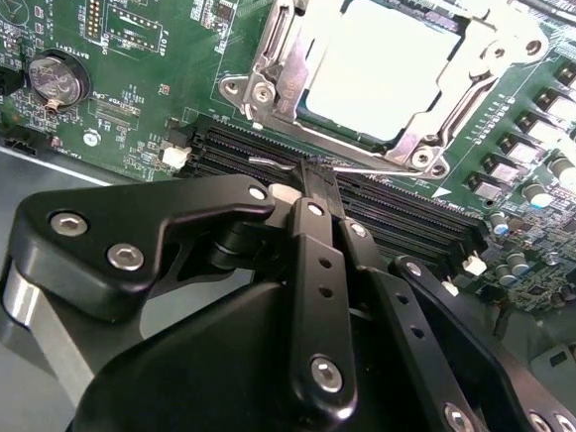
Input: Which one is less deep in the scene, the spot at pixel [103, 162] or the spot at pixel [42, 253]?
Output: spot at pixel [42, 253]
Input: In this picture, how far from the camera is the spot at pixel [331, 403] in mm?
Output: 63
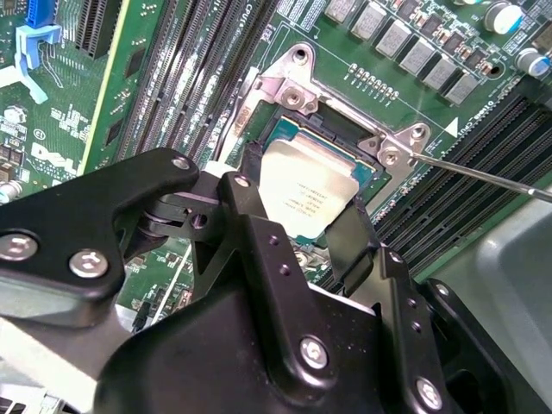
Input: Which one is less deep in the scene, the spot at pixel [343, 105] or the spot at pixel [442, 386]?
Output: spot at pixel [442, 386]
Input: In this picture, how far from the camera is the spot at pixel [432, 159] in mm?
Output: 128
